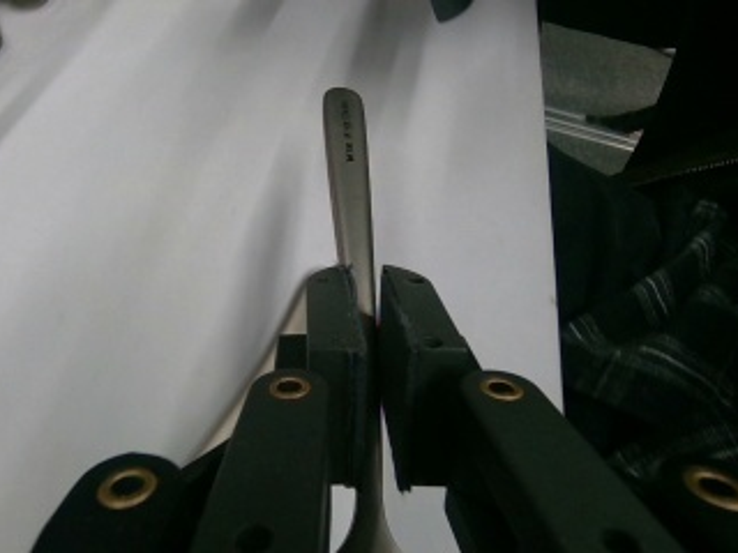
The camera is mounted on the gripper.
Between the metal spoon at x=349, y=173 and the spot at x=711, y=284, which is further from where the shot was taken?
I think the spot at x=711, y=284.

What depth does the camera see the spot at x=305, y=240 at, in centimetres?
Roughly 19.2cm.

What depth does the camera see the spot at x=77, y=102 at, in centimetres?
20.6cm or so.

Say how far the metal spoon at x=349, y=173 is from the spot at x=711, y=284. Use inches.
Around 10.4in, point to point.

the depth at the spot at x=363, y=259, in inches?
Roughly 5.0in.

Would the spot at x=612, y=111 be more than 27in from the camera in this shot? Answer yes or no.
yes

